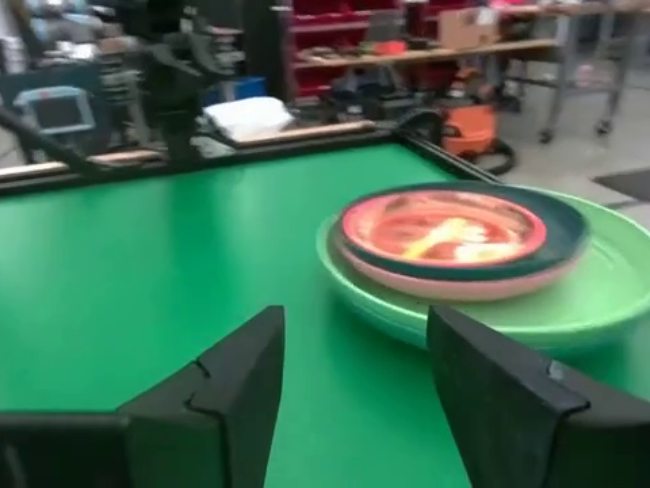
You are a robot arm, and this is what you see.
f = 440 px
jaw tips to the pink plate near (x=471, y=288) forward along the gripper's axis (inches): 6
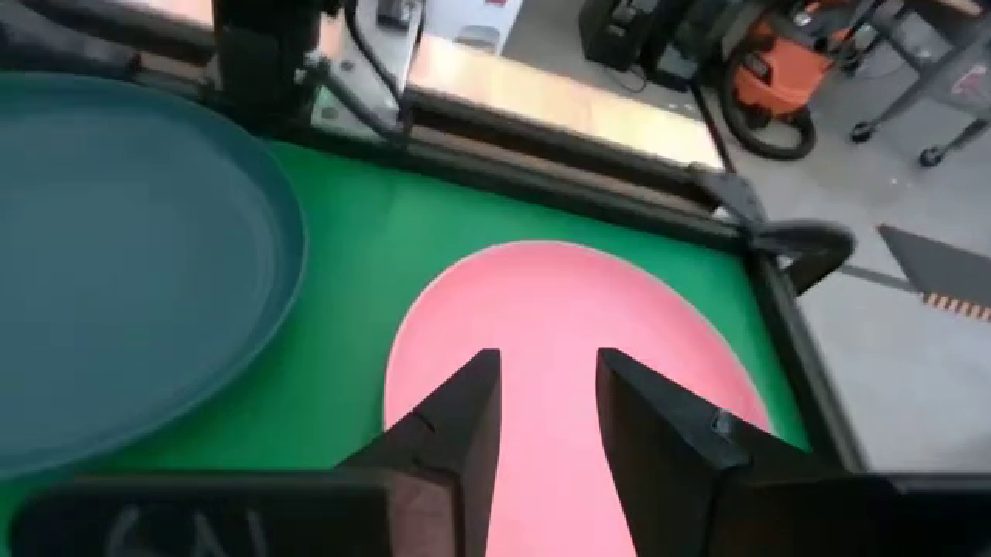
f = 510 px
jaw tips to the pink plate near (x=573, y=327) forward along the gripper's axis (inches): 7
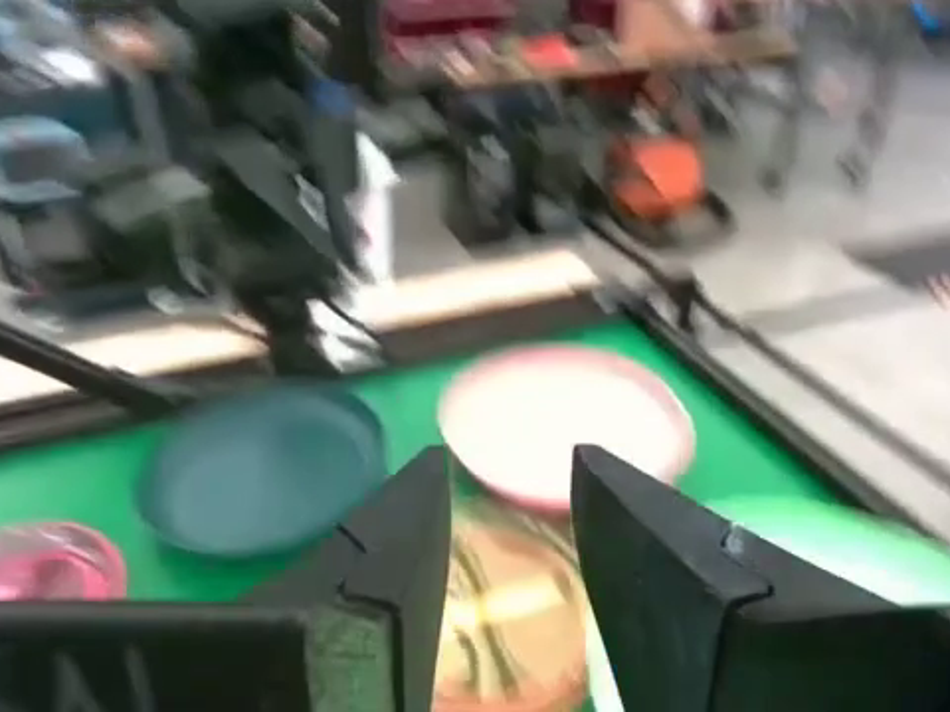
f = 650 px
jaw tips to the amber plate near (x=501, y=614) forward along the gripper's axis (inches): 9
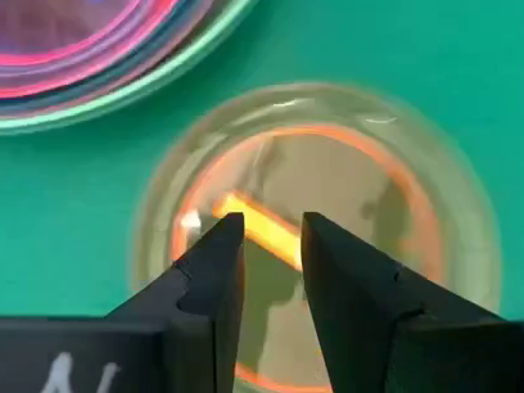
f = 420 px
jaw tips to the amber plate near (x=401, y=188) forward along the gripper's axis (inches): 3
